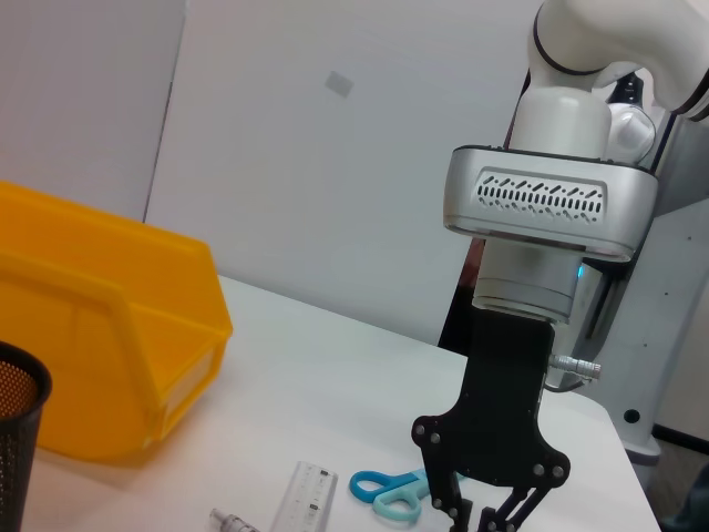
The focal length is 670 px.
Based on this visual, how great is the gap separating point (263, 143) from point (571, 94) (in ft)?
1.612

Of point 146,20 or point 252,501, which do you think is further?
point 146,20

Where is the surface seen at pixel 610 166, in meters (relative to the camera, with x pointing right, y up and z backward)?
(0.133, 0.052, -0.344)

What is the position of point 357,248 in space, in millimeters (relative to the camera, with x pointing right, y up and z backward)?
(13, 25, -833)

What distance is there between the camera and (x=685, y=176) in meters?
1.859

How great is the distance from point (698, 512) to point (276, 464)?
1285 millimetres

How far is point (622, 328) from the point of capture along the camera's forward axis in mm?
1957

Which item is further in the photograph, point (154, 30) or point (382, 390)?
point (154, 30)

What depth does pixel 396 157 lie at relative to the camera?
804 mm

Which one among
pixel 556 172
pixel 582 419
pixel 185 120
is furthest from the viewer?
pixel 185 120

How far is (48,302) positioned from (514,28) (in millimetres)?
597

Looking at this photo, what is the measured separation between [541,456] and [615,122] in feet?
5.179

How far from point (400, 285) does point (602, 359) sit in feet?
4.458

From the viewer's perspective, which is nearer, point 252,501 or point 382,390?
point 252,501

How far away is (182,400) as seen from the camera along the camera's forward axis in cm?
44.5

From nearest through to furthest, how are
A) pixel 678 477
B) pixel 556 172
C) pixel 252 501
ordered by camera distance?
pixel 556 172 < pixel 252 501 < pixel 678 477

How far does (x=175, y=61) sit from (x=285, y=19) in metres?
0.143

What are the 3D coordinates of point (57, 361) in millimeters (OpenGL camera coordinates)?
(-165, -53, -388)

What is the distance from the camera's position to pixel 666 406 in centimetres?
286.9

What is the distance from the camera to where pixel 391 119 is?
31.33 inches

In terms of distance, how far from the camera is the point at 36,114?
728 mm

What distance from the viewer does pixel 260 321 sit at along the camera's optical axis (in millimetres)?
721

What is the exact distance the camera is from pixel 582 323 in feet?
6.710
